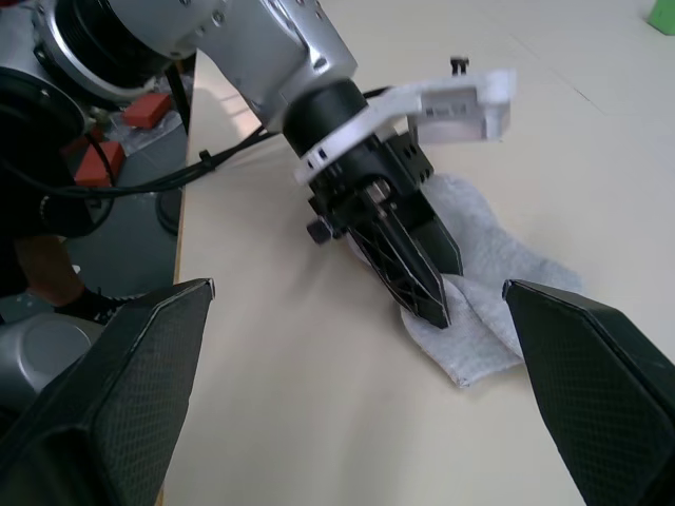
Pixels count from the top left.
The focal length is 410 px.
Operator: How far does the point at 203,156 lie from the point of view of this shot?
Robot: Approx. 33.6 centimeters.
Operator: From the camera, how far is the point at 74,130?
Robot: Approx. 26.3 centimeters.
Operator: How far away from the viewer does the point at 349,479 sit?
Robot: Approx. 17.9 centimeters.
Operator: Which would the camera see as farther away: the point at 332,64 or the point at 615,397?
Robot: The point at 332,64.
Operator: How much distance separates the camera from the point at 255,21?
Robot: Approx. 19.0 centimeters.
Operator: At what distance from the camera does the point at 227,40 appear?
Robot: Approx. 19.9 centimeters.
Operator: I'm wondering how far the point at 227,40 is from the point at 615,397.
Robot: Approx. 20.9 centimeters.
